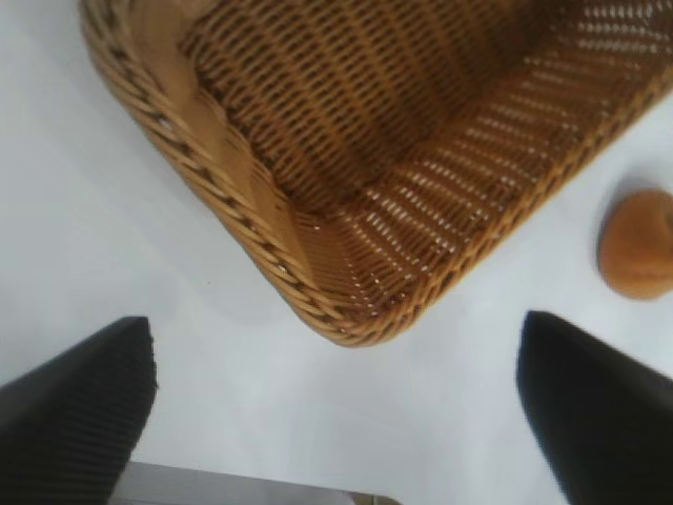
(1) Is it the case that point [15, 97] lies farther from the camera than point [527, 466]?
Solution: No
(2) Identify the one closer to the camera: point [529, 367] or point [542, 107].
Solution: point [529, 367]
(3) Depth of point [653, 149] from the viewer (mm)? Digits only.
Solution: 425
(4) i need the depth for point [228, 256]
(in mm) Digits only.
Solution: 312
